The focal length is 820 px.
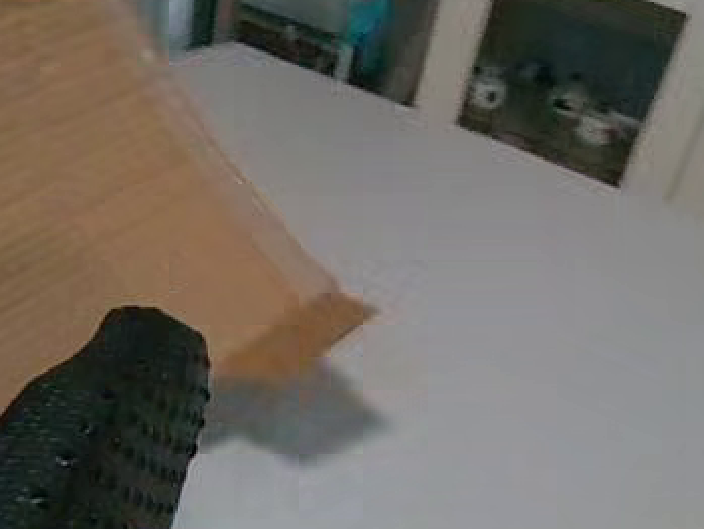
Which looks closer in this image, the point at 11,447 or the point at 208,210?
the point at 11,447

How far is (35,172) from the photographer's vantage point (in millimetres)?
287

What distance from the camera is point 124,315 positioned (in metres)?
0.096

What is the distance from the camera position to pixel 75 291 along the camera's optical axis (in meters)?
0.277

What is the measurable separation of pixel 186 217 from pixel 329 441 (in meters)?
0.096

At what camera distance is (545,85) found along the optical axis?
1073mm

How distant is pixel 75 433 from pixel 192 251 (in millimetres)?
219

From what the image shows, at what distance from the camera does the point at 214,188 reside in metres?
0.299

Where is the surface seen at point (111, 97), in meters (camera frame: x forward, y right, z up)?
(0.302, -0.085, 0.059)

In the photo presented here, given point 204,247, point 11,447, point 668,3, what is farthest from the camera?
point 668,3

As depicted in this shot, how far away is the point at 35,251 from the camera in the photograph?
27.9 cm

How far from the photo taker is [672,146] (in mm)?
1004

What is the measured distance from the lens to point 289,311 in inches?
11.23

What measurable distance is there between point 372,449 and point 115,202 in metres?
0.127

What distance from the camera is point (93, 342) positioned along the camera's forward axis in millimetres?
90

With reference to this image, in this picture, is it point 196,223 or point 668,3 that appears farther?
point 668,3

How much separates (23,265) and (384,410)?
0.142 metres

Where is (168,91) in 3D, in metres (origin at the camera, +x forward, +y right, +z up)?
(0.309, -0.067, 0.063)

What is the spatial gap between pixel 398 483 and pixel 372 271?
0.513 feet

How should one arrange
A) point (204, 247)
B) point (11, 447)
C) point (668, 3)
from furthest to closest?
point (668, 3) → point (204, 247) → point (11, 447)

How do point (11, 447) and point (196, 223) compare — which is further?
point (196, 223)

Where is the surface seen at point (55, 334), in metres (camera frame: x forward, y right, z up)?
(0.272, -0.094, -0.022)
